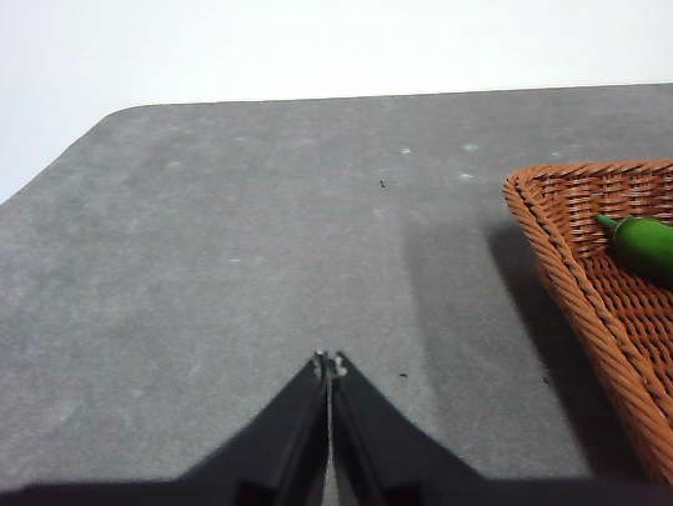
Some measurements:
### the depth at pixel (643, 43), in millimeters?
Pixel (643, 43) sits about 704 mm away.

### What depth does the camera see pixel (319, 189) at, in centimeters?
I'd estimate 50.2 cm.

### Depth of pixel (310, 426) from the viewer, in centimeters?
It's 9.8 cm away.

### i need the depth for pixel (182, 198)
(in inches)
I'd estimate 19.6 in.

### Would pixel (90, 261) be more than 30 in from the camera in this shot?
no

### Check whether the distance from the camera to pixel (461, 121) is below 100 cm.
yes

